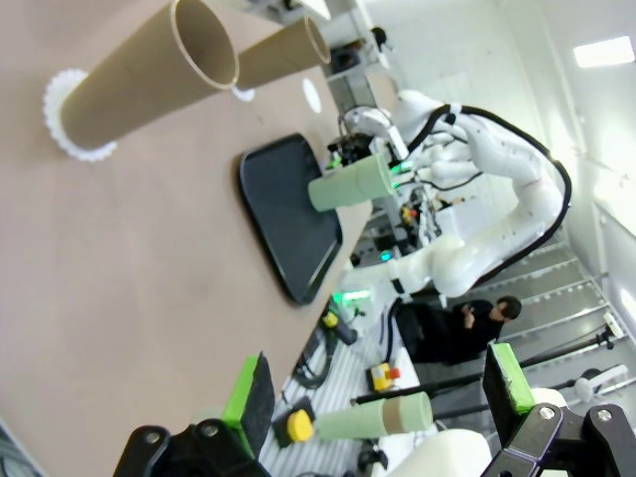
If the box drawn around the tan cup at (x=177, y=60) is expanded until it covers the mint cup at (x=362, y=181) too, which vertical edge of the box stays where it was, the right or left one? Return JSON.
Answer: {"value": "left"}
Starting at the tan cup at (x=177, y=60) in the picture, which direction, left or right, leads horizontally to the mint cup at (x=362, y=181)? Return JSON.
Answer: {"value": "right"}
